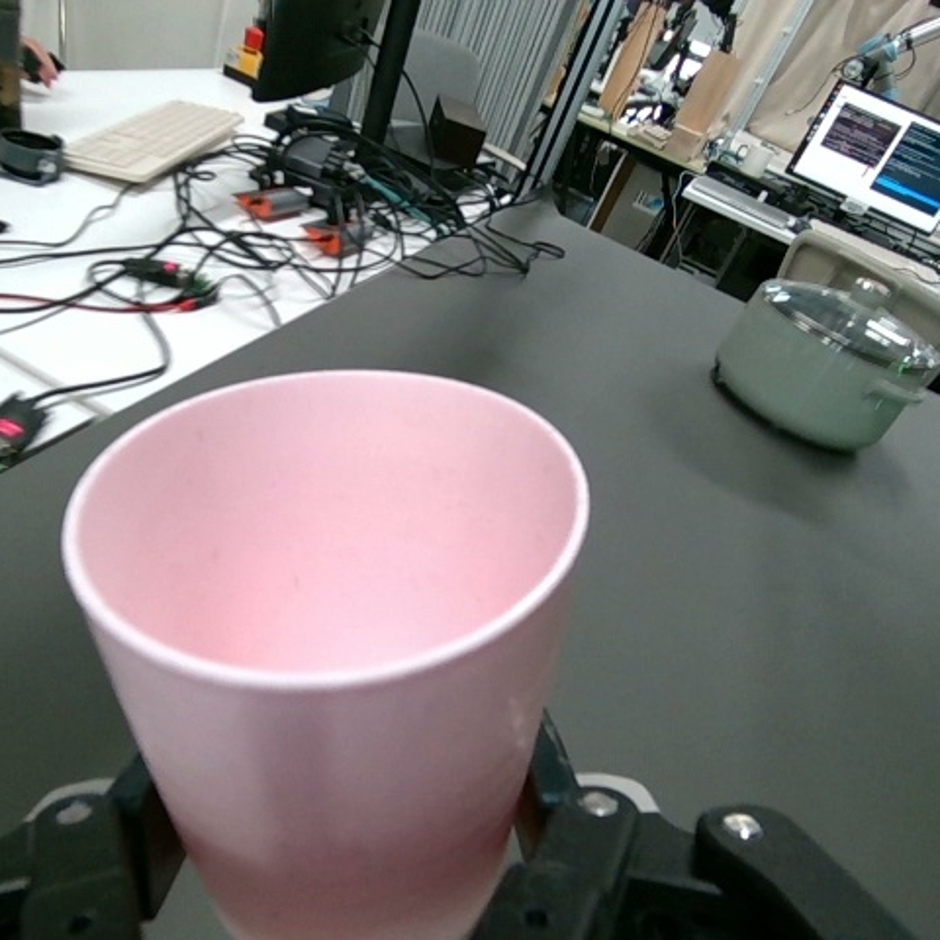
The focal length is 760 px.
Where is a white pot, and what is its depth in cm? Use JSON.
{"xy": [829, 367], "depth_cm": 92.1}
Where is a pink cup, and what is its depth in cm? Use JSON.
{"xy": [320, 563], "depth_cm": 15.0}
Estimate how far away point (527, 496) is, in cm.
11.9
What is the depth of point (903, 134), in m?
2.47
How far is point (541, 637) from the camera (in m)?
0.09
